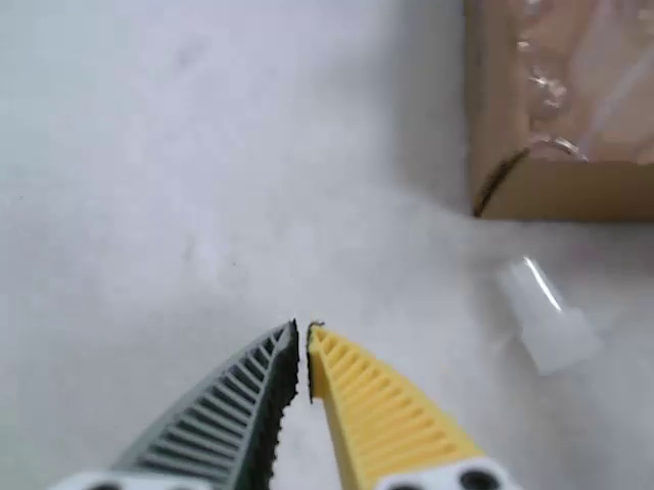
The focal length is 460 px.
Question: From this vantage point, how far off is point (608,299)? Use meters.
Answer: Roughly 0.179 m

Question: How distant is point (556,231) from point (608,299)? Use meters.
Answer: Roughly 0.032 m

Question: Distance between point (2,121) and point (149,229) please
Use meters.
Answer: Roughly 0.094 m

